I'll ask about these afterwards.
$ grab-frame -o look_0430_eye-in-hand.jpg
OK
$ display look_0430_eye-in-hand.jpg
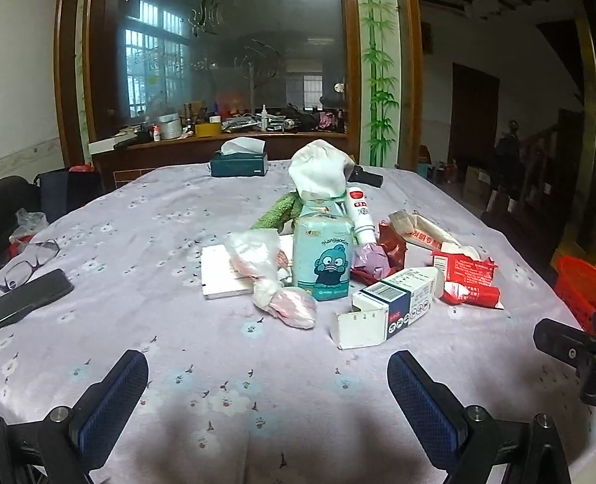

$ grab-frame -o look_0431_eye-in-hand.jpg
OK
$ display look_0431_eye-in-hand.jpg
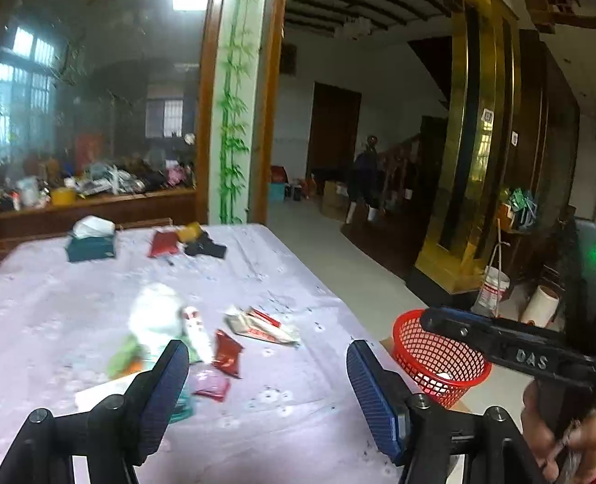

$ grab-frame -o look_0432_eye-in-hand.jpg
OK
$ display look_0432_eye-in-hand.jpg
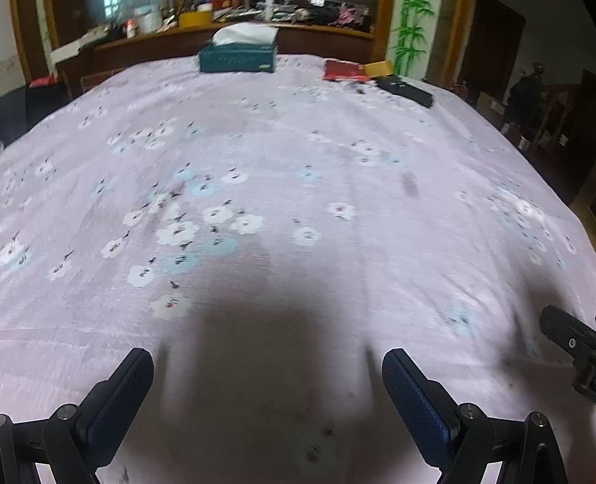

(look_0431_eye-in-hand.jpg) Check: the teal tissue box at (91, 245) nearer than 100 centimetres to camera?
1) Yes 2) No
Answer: 1)
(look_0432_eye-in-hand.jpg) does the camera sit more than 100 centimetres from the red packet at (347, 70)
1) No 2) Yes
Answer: 1)
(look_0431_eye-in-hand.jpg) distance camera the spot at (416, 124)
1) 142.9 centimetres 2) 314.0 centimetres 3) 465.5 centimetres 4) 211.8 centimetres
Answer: 3)
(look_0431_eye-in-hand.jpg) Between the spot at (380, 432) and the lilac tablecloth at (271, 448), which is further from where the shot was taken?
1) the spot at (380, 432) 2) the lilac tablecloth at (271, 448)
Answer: 2)
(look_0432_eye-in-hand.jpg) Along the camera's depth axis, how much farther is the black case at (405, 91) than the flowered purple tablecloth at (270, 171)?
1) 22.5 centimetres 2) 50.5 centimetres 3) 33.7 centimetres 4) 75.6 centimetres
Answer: 1)
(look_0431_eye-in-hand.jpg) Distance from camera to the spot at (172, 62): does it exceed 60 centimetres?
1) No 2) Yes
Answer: 2)
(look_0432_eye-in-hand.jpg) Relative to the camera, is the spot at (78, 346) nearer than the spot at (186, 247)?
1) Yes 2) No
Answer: 1)
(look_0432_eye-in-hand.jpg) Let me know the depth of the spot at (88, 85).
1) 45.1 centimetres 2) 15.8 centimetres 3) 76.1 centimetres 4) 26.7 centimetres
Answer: 3)
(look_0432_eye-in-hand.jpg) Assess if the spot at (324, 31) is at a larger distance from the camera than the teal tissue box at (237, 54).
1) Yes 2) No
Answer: 1)
